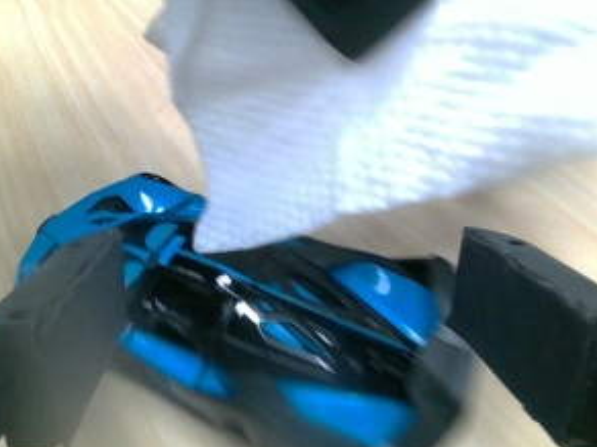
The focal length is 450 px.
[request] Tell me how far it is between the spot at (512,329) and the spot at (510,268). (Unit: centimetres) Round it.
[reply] They're about 1cm apart.
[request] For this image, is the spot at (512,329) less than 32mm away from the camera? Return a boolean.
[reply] false
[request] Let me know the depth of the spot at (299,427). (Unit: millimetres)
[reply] About 109mm from the camera.
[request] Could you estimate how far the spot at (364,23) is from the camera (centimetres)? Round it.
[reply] 11cm.
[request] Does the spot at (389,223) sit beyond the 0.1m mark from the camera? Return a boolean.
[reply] true
